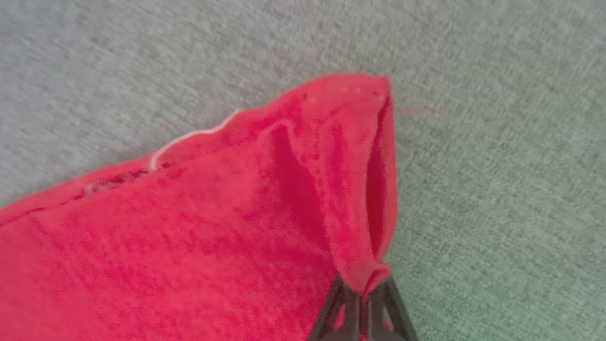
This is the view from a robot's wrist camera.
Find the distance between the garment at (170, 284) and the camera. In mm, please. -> roughly 117 mm
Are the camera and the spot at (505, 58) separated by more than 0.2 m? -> no
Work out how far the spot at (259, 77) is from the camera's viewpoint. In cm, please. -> roughly 11.1 cm
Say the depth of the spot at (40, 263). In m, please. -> roughly 0.120 m
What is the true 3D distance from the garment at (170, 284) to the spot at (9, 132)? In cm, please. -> roughly 6.2 cm
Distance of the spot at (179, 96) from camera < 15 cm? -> yes
